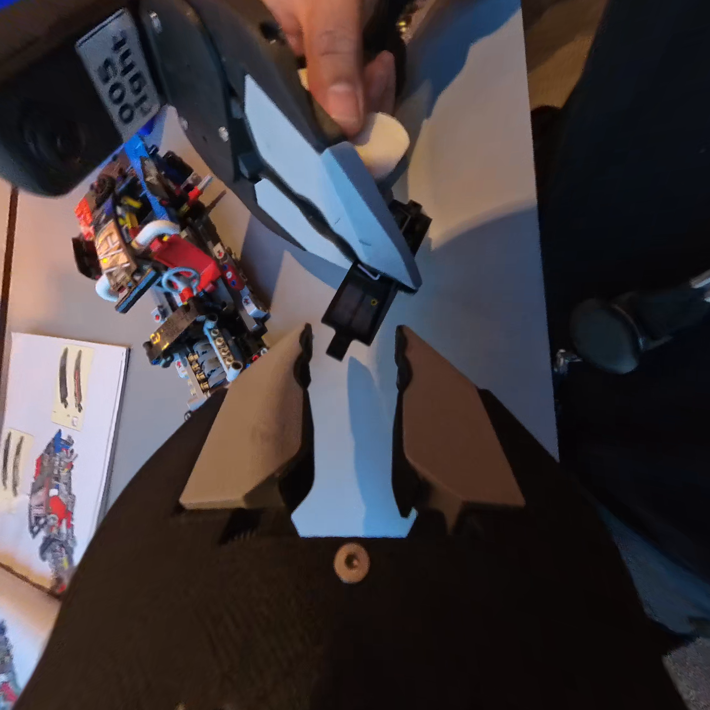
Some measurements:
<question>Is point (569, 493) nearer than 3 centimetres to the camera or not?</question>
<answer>no</answer>
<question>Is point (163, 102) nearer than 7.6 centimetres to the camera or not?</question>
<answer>no</answer>
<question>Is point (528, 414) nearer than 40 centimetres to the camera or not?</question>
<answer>yes</answer>
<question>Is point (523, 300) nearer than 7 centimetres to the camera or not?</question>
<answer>no</answer>
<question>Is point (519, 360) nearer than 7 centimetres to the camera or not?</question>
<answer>no</answer>
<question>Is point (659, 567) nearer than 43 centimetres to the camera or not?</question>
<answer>yes</answer>
